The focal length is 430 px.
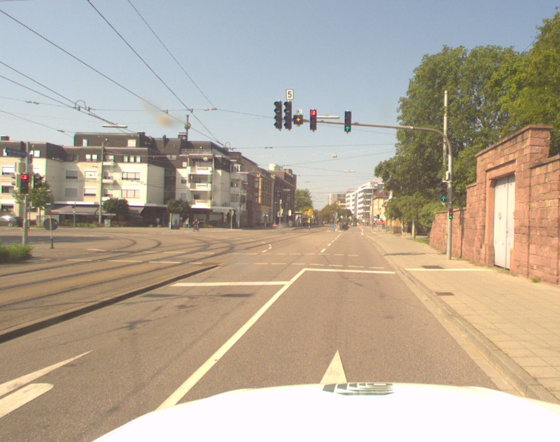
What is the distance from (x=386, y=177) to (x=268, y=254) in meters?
14.0

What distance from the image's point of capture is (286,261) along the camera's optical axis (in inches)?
641

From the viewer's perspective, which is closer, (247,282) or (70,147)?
(247,282)

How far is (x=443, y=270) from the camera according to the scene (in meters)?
12.5

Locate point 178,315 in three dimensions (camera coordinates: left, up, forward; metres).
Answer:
(1.58, -1.54, 7.40)

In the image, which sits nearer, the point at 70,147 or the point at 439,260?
the point at 439,260

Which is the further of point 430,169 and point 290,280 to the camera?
point 430,169

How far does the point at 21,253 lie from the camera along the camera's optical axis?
55.4 ft

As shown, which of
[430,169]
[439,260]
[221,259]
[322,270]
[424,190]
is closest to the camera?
[322,270]

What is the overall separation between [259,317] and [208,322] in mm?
772

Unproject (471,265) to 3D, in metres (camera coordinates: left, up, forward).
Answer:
(-6.59, -1.49, 13.70)

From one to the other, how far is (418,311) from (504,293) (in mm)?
2073

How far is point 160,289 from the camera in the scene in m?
10.3

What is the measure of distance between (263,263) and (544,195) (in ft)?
31.3

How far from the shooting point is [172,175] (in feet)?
257

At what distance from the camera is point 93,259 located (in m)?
17.4

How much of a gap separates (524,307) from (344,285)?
445cm

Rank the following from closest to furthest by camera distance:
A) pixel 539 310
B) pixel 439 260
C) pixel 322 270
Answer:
pixel 539 310
pixel 322 270
pixel 439 260

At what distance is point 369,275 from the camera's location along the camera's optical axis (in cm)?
1212

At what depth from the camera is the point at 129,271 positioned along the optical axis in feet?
44.9

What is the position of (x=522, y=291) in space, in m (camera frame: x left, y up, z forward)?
(-4.90, -1.40, 7.90)

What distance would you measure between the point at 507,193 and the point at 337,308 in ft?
26.3

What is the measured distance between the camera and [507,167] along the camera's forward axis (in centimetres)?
1166
